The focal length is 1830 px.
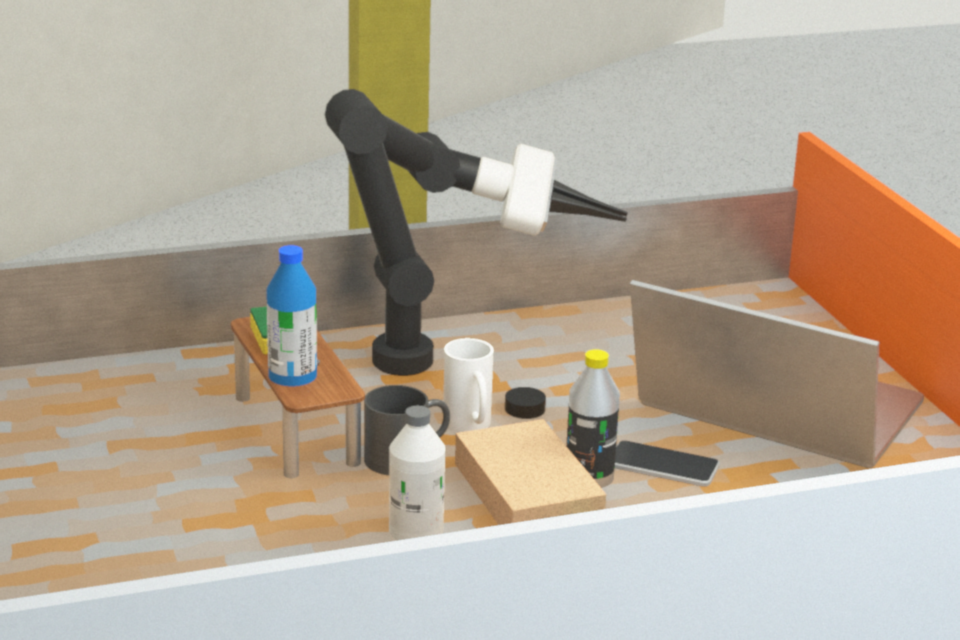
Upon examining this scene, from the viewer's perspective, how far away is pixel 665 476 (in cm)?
241.7

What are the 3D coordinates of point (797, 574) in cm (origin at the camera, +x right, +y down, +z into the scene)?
(32.9, 26.4, 189.3)

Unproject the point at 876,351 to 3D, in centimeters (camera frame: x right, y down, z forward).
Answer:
(50.5, 4.0, 232.4)

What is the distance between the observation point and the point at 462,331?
2805mm

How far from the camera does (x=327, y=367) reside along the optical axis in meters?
2.436

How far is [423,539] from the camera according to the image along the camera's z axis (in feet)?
5.725

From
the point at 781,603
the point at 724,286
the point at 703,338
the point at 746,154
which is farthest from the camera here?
the point at 746,154

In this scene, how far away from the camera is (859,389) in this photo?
7.807 feet

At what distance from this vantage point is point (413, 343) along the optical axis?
8.745ft

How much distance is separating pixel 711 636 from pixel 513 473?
495mm

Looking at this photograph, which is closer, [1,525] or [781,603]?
[781,603]

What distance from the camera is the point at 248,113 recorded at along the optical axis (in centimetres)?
569.6

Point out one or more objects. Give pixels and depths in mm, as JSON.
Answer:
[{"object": "bottle", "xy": [291, 322], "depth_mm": 2344}, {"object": "phone", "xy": [665, 463], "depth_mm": 2441}]

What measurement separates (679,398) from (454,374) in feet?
1.069

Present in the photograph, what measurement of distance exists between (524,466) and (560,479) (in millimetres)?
54

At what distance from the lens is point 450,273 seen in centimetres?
282.1

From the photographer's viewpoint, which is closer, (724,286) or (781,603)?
(781,603)

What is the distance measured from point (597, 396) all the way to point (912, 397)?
55.3 centimetres
